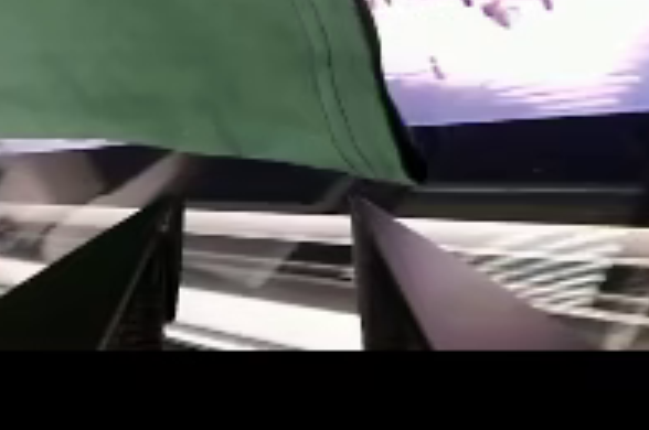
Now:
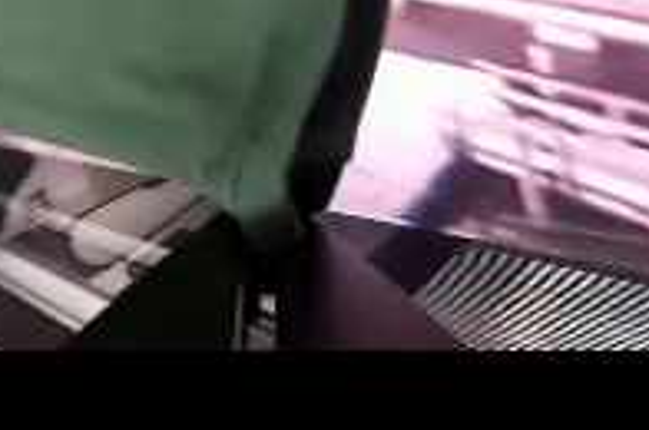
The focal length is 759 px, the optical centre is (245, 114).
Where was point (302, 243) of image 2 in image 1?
on the gripper
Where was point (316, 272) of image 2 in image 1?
on the gripper
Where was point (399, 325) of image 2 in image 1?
on the gripper
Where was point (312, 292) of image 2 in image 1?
on the gripper
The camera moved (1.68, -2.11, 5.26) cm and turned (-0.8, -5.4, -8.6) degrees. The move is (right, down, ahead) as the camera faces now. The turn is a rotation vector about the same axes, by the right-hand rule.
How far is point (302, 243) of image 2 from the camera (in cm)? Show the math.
Same point in image 1: it moves with the camera, so can't triangulate
Depth by eye: about 13.7 cm
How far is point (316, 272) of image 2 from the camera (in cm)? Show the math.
Same point in image 1: it moves with the camera, so can't triangulate
Depth by eye: about 12.4 cm
